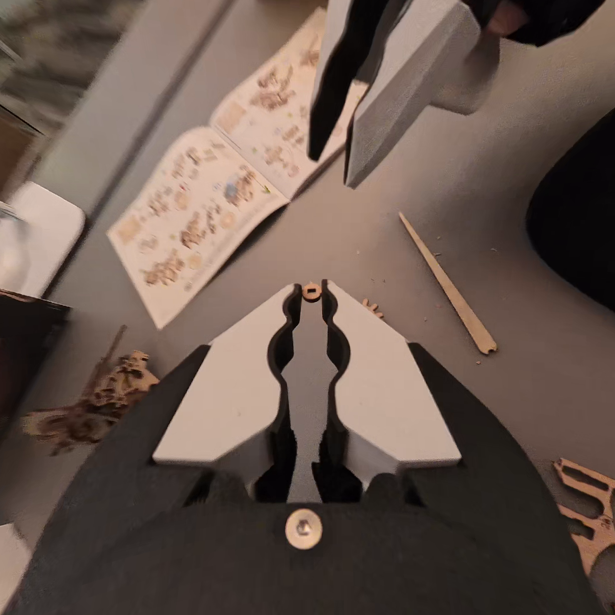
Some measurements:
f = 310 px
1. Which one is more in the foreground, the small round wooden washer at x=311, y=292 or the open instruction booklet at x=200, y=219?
small round wooden washer
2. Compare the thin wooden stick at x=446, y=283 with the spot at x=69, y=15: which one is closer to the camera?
thin wooden stick at x=446, y=283
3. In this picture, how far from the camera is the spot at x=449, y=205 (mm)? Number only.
200
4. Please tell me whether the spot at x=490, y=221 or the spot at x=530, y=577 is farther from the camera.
spot at x=490, y=221
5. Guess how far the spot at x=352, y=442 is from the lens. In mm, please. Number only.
68
